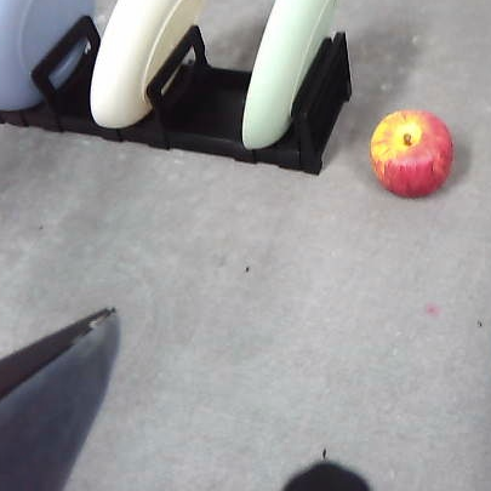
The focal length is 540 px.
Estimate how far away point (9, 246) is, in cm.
51.6
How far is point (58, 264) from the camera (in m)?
0.496
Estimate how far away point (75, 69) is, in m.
0.614
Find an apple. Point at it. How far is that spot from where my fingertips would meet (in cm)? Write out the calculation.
Where the fingertips would meet: pixel (319, 323), depth ≈ 13.4 cm
Apple: pixel (411, 146), depth ≈ 44.8 cm
Forward = object depth − fingertip depth = 44.8 − 13.4 = 31.4 cm
Right of the fingertips ≈ 7.5 cm
Down from the fingertips ≈ -8.5 cm
Total distance = √(forward² + right² + down²) = √(31.4² + 7.5² + (-8.5)²) = 33.4 cm
